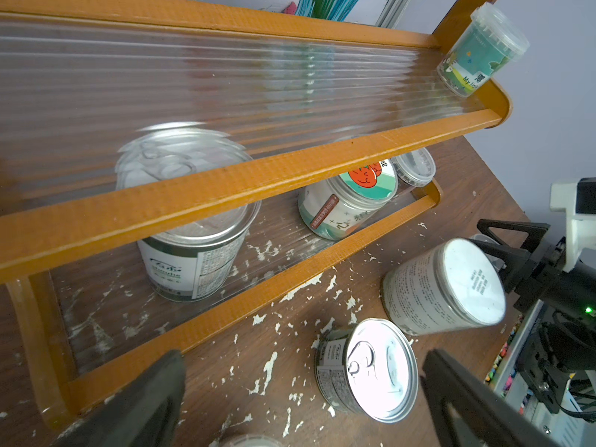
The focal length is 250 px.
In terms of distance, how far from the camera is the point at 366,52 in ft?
0.825

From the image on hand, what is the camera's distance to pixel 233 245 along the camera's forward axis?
0.152 metres

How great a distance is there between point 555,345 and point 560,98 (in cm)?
44.9

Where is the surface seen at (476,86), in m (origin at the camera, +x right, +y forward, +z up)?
(0.209, 0.290, 0.150)

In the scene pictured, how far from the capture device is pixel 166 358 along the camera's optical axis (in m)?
0.088

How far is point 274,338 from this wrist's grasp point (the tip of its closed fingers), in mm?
168

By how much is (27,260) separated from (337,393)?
0.224 metres

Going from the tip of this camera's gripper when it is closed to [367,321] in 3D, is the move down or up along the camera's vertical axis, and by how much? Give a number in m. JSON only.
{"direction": "down", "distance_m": 0.034}

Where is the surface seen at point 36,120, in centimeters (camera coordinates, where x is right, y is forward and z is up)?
(-11.3, 10.9, 4.2)

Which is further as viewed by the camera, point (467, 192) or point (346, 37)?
point (467, 192)

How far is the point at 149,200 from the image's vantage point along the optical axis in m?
0.104

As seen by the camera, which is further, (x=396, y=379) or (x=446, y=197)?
(x=446, y=197)

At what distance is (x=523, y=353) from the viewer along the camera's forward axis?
0.367 metres

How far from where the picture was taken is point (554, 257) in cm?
28.2

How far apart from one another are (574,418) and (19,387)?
63.2 centimetres

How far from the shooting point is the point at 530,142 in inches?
21.60

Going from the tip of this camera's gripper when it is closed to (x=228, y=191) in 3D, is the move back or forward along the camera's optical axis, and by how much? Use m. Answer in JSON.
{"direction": "forward", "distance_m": 0.023}

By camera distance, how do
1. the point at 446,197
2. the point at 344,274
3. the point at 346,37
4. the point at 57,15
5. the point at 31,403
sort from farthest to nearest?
the point at 446,197 → the point at 344,274 → the point at 346,37 → the point at 31,403 → the point at 57,15

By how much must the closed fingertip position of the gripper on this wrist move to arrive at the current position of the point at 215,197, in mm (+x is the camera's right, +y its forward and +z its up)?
(-39, 19, 60)

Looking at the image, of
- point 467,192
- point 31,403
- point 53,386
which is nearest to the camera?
point 53,386

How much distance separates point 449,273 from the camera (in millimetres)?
243

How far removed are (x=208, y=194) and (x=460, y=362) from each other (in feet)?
1.236

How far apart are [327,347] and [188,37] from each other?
260 mm

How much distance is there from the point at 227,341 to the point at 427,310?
20.4cm

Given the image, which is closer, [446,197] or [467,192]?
[446,197]

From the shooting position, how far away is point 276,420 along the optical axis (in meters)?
0.224

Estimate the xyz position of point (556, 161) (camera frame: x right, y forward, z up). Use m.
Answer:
(0.558, 0.531, 0.126)
